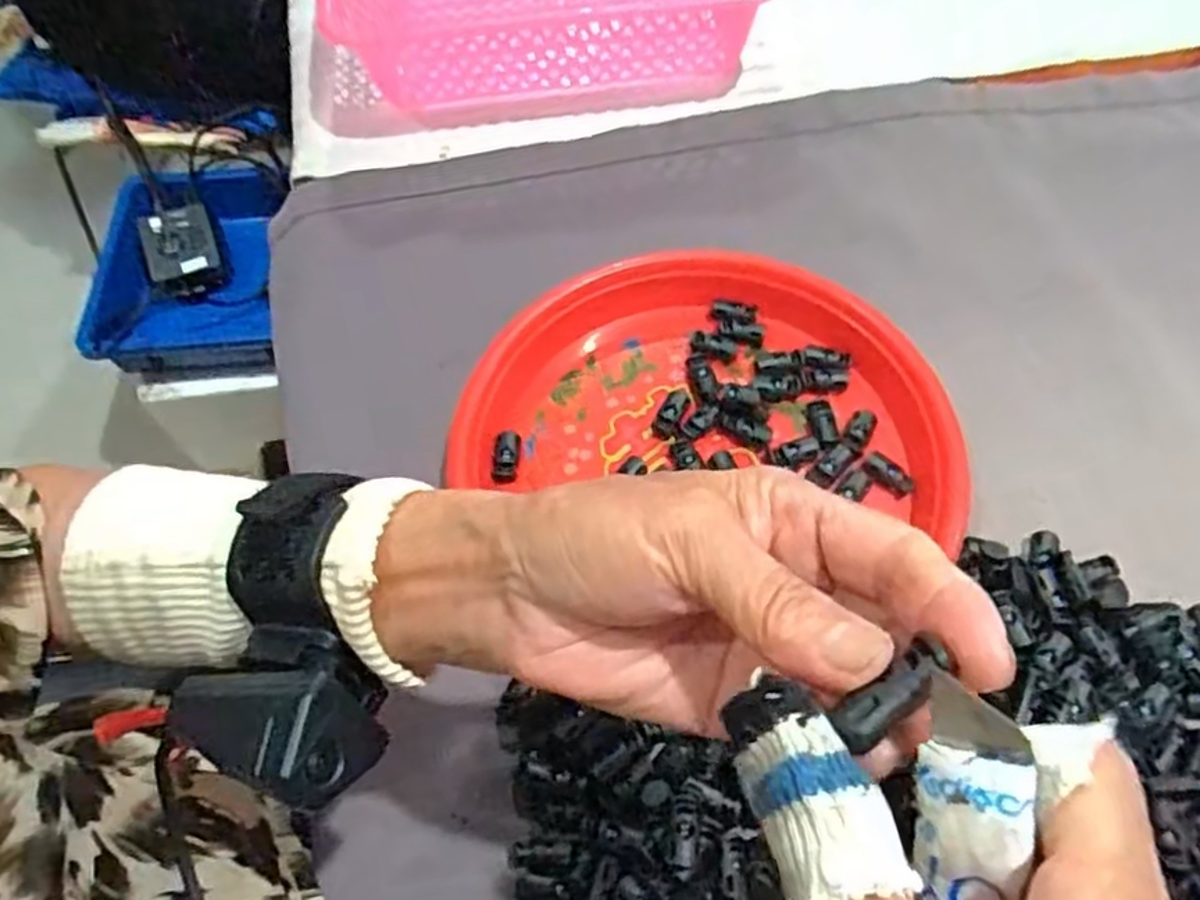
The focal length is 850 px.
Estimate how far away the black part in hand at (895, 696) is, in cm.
17.3
